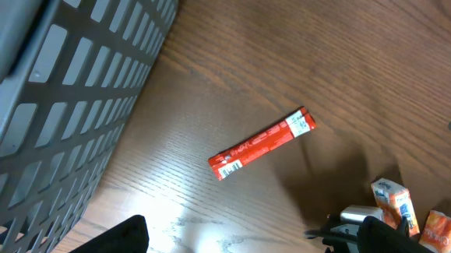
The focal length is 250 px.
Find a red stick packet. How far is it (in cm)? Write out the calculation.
Position in the image: (294, 124)
Endpoints: (213, 170), (310, 116)
Apparent span = sqrt((310 - 213)^2 + (170 - 116)^2) = 111 px
True span ≈ 15.7 cm
Depth = focal length * true span / apparent span = 250 * 15.7 / 111 = 35.4 cm
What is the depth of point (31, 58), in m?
0.097
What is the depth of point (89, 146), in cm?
20.8
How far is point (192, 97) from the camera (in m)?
0.345
